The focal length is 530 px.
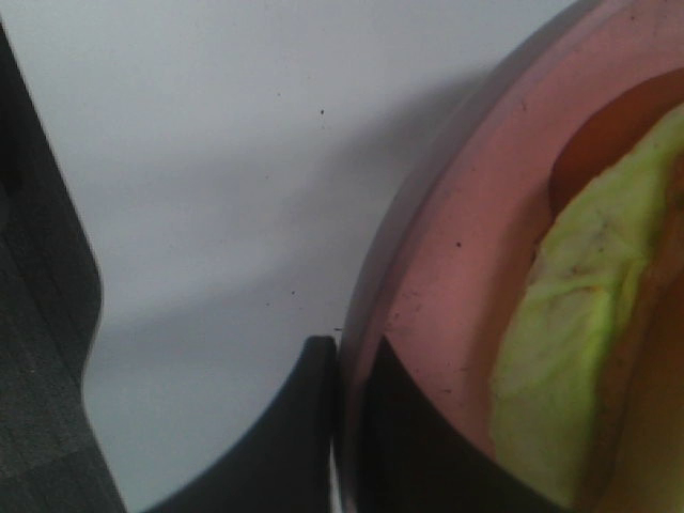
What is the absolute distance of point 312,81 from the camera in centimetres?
21.5

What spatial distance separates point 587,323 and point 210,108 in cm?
15.3

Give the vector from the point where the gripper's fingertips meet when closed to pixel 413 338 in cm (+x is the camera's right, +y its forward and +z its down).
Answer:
(1.7, 0.9, -0.6)

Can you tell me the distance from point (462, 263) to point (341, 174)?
4.44 inches

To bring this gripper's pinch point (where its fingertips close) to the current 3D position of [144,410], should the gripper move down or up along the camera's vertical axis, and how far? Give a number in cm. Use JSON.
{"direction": "down", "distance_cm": 4.5}

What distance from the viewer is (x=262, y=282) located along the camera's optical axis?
0.234m

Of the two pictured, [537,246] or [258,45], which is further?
[258,45]

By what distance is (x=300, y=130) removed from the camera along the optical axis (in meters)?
0.220

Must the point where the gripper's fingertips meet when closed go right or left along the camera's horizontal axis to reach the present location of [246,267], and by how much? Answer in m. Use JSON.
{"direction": "left", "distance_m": 0.042}

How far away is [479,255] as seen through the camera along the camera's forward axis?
127 mm

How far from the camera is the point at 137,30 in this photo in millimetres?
192

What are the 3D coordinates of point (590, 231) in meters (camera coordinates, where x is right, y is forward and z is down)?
(0.055, 0.119, -0.001)

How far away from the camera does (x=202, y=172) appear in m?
0.213

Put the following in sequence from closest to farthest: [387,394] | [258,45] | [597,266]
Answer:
[387,394]
[597,266]
[258,45]

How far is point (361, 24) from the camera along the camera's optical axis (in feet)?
0.707

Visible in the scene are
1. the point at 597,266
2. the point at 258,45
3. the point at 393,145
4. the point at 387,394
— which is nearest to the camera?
the point at 387,394

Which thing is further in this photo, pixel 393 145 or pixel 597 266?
pixel 393 145

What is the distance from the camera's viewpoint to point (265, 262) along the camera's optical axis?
0.232m

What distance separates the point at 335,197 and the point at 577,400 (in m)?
0.135

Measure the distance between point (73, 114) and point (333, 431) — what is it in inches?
6.10

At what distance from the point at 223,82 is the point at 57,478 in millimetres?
190

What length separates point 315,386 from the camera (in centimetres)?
9.2

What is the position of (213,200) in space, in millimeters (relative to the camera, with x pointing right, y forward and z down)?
(-53, 217, -14)

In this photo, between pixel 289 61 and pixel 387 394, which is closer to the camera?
pixel 387 394

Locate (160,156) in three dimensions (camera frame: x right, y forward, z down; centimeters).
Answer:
(-7.0, 20.6, -3.0)

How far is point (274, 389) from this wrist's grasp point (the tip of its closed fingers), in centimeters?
14.1

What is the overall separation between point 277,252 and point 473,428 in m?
0.122
